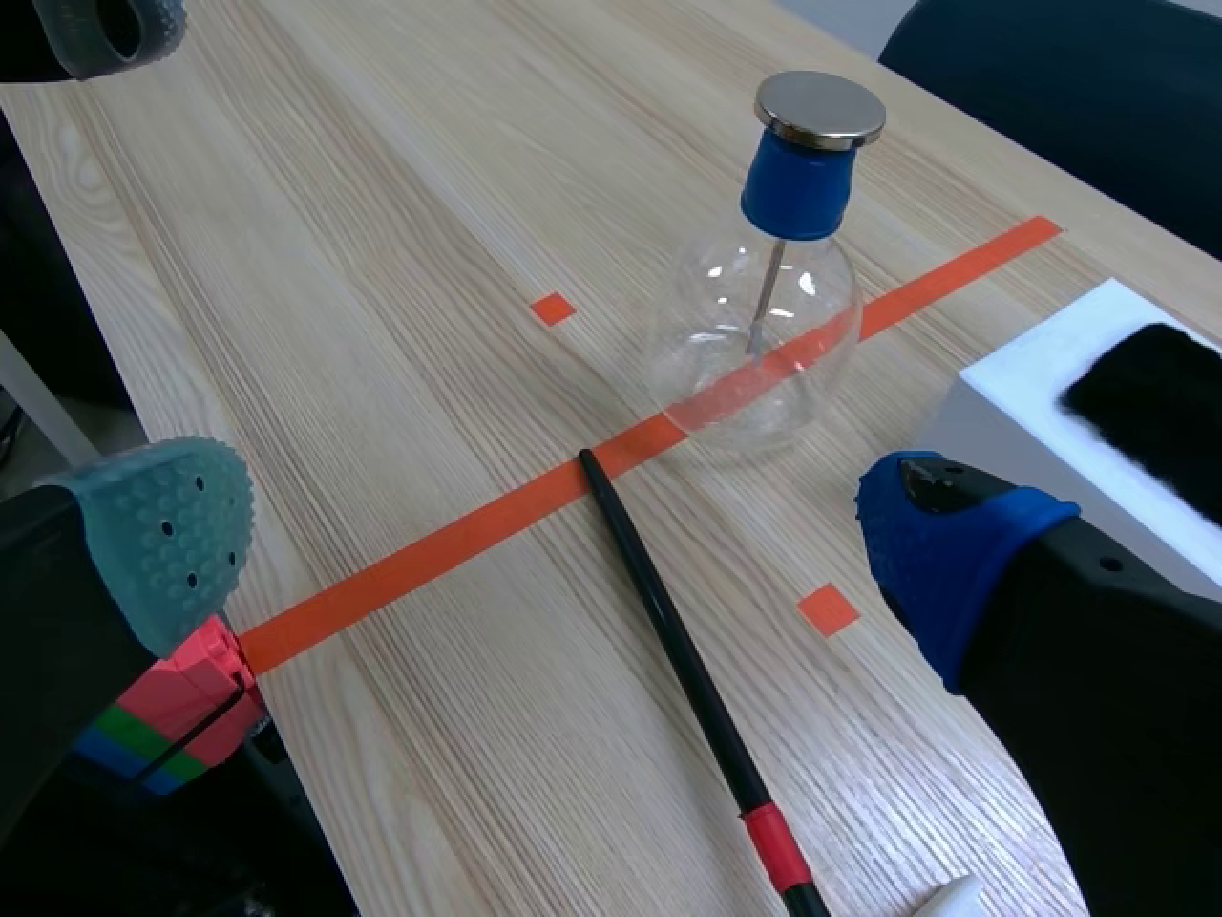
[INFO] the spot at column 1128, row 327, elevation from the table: 8.0 centimetres
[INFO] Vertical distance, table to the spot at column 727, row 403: 3.6 centimetres
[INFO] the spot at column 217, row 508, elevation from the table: 19.9 centimetres
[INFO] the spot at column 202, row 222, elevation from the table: 0.0 centimetres
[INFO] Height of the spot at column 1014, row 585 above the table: 21.5 centimetres
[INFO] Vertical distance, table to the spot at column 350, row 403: 0.0 centimetres
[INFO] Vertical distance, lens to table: 28.9 centimetres
